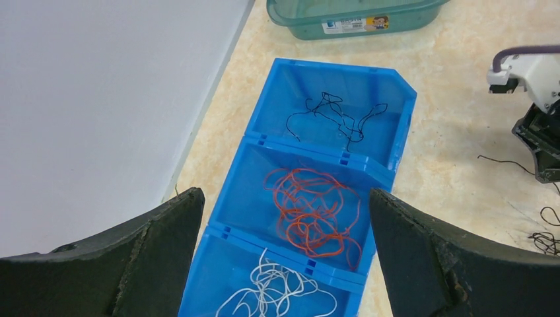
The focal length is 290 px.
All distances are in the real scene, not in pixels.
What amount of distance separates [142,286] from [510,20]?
67.1 cm

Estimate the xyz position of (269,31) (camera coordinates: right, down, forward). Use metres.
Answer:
(-0.038, -0.307, 0.687)

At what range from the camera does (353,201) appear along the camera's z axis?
48.1 centimetres

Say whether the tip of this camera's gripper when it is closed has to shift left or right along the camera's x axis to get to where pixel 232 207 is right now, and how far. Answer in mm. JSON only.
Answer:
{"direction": "left", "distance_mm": 85}

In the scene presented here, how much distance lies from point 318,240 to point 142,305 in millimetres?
411

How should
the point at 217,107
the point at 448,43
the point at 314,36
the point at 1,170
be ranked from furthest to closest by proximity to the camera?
the point at 217,107 > the point at 314,36 > the point at 448,43 > the point at 1,170

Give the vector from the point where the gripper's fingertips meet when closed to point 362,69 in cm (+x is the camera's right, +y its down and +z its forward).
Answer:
(11.9, -15.6, 28.8)

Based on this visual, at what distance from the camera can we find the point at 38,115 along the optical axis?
40.7 centimetres

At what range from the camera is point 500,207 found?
0.41 m

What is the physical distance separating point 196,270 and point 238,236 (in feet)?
0.27

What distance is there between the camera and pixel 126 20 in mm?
488

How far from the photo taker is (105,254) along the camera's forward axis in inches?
2.78

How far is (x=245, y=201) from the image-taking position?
1.627 feet

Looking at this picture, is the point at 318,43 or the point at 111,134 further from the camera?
the point at 318,43

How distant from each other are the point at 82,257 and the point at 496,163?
52.5cm

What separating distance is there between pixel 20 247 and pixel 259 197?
0.37 meters

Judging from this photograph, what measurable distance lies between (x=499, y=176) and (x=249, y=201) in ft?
1.31

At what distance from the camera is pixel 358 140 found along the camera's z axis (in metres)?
0.52

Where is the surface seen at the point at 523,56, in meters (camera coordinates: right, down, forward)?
(0.271, -0.116, 0.320)

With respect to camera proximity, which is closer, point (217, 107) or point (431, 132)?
point (431, 132)

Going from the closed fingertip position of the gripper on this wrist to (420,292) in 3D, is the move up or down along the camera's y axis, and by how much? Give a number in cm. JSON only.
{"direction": "down", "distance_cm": 2.4}

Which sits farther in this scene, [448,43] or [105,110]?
[448,43]

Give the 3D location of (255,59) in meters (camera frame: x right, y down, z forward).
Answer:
(-0.068, -0.232, 0.670)

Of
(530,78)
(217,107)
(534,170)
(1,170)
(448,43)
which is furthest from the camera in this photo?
(217,107)

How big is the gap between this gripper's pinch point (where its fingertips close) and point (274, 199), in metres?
0.38

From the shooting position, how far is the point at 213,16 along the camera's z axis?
666 millimetres

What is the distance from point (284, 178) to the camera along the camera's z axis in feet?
1.74
